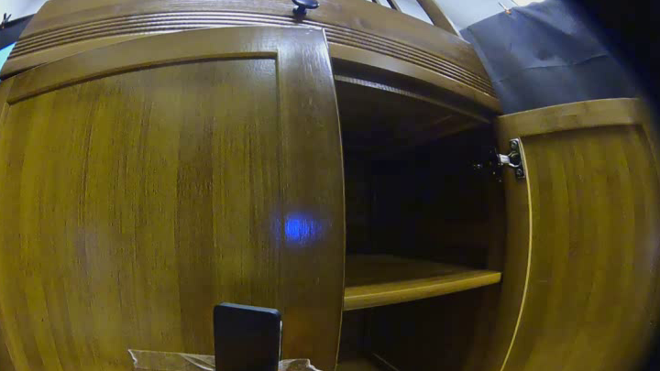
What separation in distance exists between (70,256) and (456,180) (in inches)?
17.62

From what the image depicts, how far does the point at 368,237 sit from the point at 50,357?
0.575 metres

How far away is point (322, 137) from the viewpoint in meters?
0.169

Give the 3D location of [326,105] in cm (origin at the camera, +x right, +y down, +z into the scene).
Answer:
(0.0, -5.5, 17.3)

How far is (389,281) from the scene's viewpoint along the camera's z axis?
277 mm

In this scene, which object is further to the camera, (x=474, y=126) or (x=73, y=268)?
(x=474, y=126)

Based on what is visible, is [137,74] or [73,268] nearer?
[73,268]

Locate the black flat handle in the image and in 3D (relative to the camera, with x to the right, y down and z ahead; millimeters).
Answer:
(247,342), at (-30, 71, 98)

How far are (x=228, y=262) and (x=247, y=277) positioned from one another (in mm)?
14

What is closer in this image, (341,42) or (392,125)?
(341,42)

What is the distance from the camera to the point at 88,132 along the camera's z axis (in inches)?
5.43

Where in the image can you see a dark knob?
[303,3]

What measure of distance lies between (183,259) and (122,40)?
0.616ft

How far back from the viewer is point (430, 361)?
0.383 metres

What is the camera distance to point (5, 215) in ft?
0.341

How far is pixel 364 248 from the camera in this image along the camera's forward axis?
0.595 m

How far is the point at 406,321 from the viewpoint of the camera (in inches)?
18.61

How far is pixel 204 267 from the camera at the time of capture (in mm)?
147

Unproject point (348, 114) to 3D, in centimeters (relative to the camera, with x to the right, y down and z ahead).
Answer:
(2.7, -10.0, 35.4)
